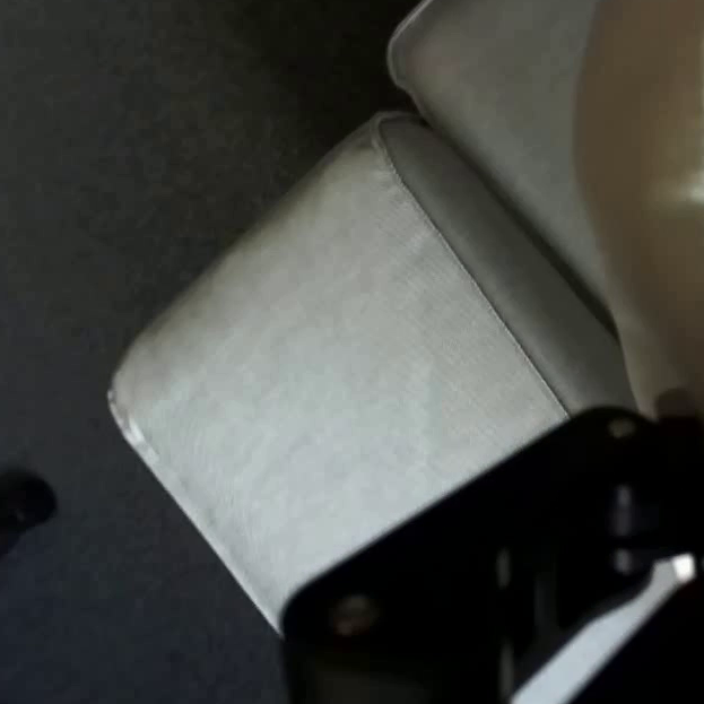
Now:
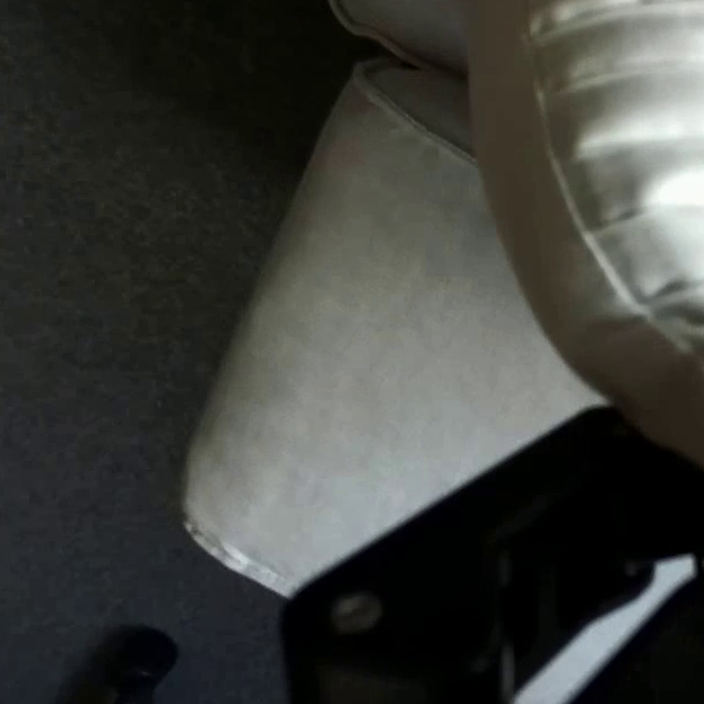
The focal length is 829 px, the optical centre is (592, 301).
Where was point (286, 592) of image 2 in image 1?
[156, 478]
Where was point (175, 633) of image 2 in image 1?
[61, 493]
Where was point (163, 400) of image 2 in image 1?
[142, 290]
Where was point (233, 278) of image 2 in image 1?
[244, 214]
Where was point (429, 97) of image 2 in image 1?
[418, 156]
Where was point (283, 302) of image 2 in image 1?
[249, 257]
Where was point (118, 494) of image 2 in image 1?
[68, 352]
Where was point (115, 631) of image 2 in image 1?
[12, 468]
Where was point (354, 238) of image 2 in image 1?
[319, 233]
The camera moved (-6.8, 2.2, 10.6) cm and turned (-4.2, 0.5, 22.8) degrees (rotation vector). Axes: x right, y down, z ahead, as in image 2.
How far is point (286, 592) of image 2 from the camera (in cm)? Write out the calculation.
Same point in image 1: (156, 478)
Lens distortion: small
With the camera's turn undone = (156, 478) rotated by (4.2, -0.5, -22.8) degrees = (245, 571)
Disparity in x = 245 − 286 = -41 px
Pixels from centre = 245 − 592 = -347 px
Depth = (focal length × move right − pixels from centre × move ahead) ÷ disparity = (829 × (-6.8) − (-347) × 10.6) ÷ (-41) = (-5637.2 − (-3678.2)) ÷ (-41) = -1959 ÷ (-41) = 47.8 cm
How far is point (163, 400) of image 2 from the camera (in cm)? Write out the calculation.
Same point in image 1: (142, 290)
Lens distortion: small
With the camera's turn undone = (142, 290) rotated by (4.2, -0.5, -22.8) degrees = (154, 408)
Disparity in x = 154 − 163 = -9 px, too small to triangulate
Estimated depth ≈ 99.3 cm
